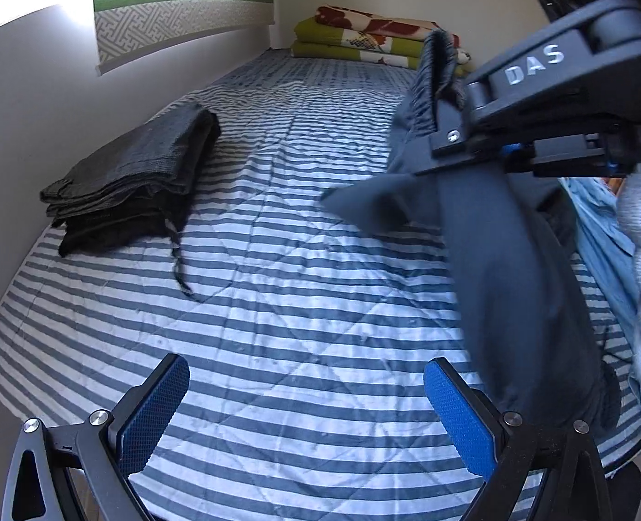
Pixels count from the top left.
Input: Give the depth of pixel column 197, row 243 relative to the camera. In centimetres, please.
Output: 35.2 cm
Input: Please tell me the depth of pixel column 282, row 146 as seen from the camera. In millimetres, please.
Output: 514 mm
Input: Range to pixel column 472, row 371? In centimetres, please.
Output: 24.7 cm
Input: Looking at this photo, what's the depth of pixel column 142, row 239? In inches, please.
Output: 14.1 in
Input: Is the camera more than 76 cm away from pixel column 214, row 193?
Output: No
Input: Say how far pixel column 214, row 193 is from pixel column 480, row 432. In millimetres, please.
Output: 444 mm
